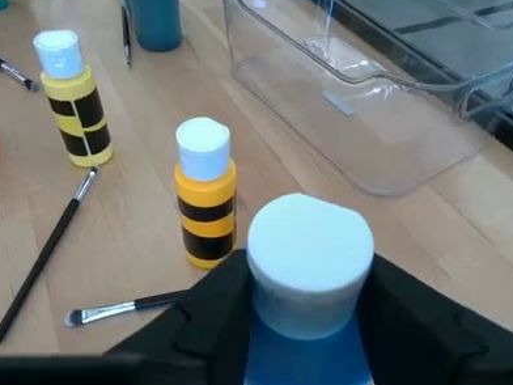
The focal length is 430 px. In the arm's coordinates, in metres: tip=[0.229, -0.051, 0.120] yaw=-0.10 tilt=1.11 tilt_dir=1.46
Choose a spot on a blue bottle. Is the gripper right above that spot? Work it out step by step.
Blue bottle: pixel (302, 346)
Where the gripper would land: (309, 268)
Offset right in the image ≈ -0.003 m
Offset up in the image ≈ -0.020 m
Image right, in the arm's axes = (cos(yaw), sin(yaw)) = (cos(-0.10), sin(-0.10)) = (0.995, -0.100)
Image up, in the arm's axes = (-sin(yaw), cos(yaw)) = (0.100, 0.995)
Move = offset right × image right + offset up × image up = -0.003 × (0.995, -0.100) + (-0.020) × (0.100, 0.995) = (-0.005, -0.020) m
Goal = tip + move = (0.229, -0.051) + (-0.005, -0.020) = (0.224, -0.071) m
Length of the move = √((-0.005)² + (-0.020)²) = 0.021 m
Lined up (within 0.02 m)? 0.021 ≥ 0.02, so no
